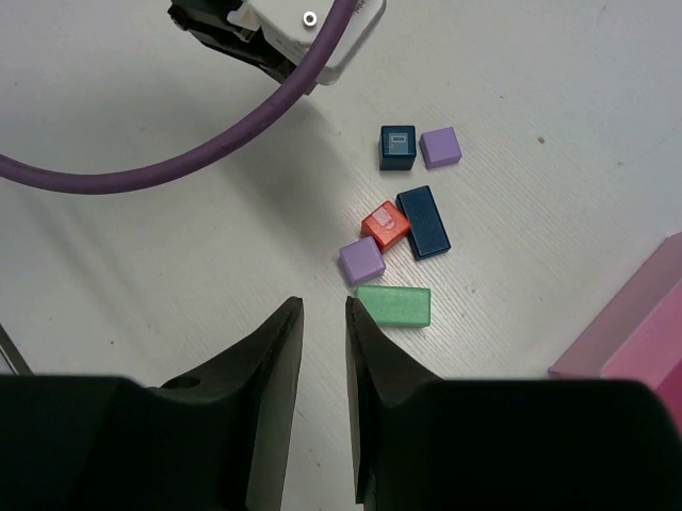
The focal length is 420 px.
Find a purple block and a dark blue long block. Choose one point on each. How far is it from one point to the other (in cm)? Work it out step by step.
Purple block: at (361, 261), depth ≈ 33.6 cm
Dark blue long block: at (423, 220), depth ≈ 35.6 cm
Difference across the image ≈ 6.4 cm
Depth difference = 35.6 - 33.6 = 2.0 cm
Straight-line distance = √(difference across the image² + depth difference²) = √(6.4² + 2.0²) = 6.7 cm
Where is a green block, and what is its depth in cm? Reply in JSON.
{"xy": [394, 306], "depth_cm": 32.8}
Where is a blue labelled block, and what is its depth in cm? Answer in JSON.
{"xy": [398, 146], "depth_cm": 35.5}
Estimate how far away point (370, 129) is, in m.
0.391
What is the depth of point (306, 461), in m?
0.333
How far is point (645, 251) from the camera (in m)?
0.361
